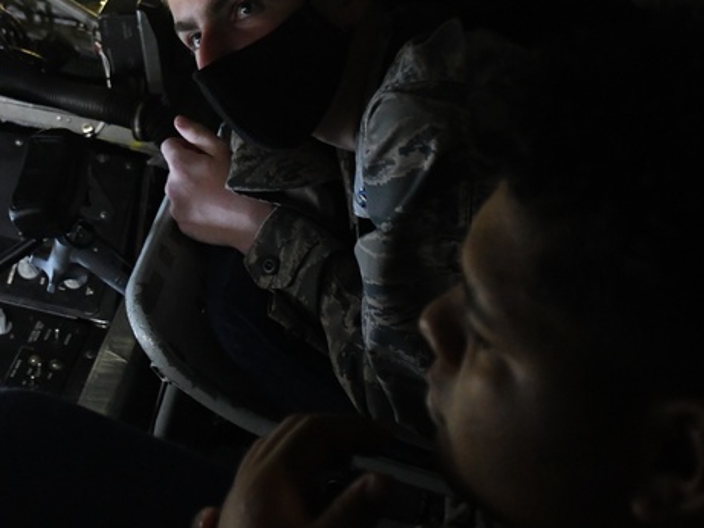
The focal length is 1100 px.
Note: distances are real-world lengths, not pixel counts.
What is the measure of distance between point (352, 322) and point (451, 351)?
39.7 inches

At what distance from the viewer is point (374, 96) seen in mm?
1842

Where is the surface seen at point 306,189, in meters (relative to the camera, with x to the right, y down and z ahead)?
(-0.10, -0.15, 2.27)

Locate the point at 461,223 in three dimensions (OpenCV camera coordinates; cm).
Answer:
(17, -6, 178)

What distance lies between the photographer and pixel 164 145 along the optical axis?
245cm

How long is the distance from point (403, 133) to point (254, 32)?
40 centimetres

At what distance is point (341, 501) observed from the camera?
3.50 ft

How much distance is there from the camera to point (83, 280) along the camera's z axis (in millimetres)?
3097

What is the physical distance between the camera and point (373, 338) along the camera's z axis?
1895mm

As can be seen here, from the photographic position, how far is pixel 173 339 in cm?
220

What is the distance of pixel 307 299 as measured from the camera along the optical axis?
2143 millimetres

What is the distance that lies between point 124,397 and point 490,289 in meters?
1.93

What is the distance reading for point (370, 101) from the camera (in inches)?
74.5

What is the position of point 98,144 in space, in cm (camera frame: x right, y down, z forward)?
(-75, -36, 322)

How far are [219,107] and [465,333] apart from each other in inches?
42.3

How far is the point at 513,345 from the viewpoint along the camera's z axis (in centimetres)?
97
